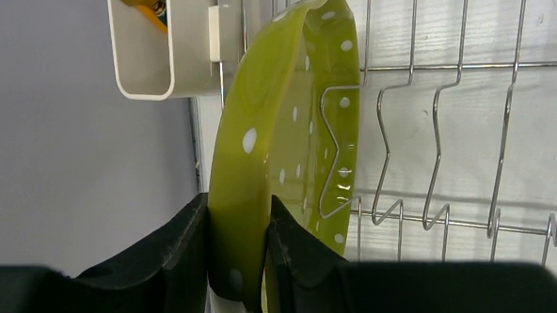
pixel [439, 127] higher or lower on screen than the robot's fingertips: Higher.
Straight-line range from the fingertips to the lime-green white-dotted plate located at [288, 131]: 2.1 inches.
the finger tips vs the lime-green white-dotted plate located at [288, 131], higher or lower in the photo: Lower.
